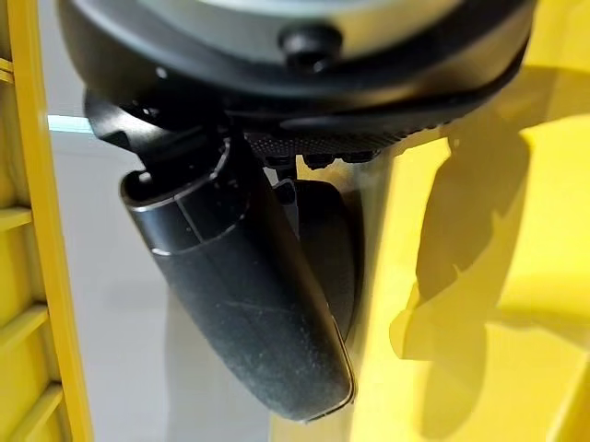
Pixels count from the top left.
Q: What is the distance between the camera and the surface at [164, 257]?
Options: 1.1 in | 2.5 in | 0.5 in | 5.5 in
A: 2.5 in
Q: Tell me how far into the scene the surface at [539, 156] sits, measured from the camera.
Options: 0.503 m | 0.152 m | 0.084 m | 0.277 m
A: 0.084 m
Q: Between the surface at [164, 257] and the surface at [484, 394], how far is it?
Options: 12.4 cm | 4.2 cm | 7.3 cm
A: 12.4 cm
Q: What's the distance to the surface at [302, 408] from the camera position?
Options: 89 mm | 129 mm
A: 89 mm
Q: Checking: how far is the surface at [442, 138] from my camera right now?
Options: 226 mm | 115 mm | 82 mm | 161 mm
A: 115 mm
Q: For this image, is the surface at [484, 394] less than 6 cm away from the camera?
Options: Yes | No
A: No
